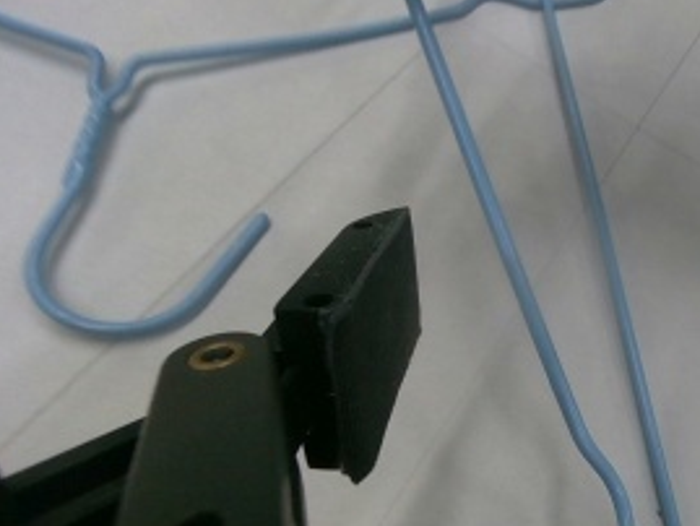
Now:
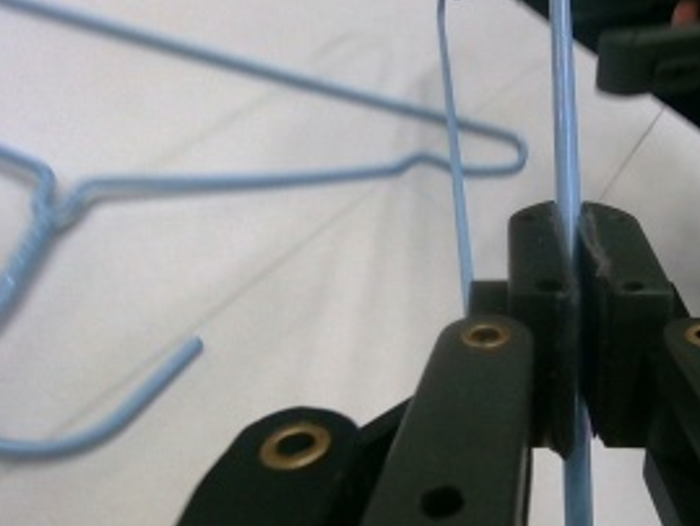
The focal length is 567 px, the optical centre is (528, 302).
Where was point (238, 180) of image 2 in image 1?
[288, 42]
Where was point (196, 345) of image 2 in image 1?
[263, 221]
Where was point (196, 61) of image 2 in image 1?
out of view
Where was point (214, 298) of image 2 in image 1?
[277, 170]
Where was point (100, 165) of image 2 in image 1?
[149, 42]
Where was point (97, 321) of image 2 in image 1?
[166, 203]
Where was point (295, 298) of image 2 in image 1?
[360, 164]
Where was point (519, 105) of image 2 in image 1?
out of view
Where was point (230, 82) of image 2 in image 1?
out of view
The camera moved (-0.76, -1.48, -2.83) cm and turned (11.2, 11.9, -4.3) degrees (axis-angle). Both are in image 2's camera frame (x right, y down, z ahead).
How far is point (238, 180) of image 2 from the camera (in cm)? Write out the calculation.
Same point in image 1: (288, 42)
Lens distortion: small
Corrected for the turn = (288, 42) rotated by (-11.2, -11.9, 4.3) degrees = (176, 124)
Shift in x = 176 - 238 = -62 px
Pixels from centre = 176 - 528 = -352 px
Depth = (focal length * move right - pixels from centre * move ahead) / shift = (567 * (-0.76) - (-352) * (-2.83)) / (-62) = (-430.92 - 996.16) / (-62) = -1427.08 / (-62) = 23.0 cm
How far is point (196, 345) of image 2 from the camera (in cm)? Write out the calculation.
Same point in image 1: (263, 221)
Lens distortion: small
Corrected for the turn = (263, 221) rotated by (-11.2, -11.9, 4.3) degrees = (110, 303)
Shift in x = 110 - 196 = -86 px
Pixels from centre = 110 - 528 = -418 px
Depth = (focal length * move right - pixels from centre * move ahead) / shift = (567 * (-0.76) - (-418) * (-2.83)) / (-86) = (-430.92 - 1182.94) / (-86) = -1613.86 / (-86) = 18.8 cm
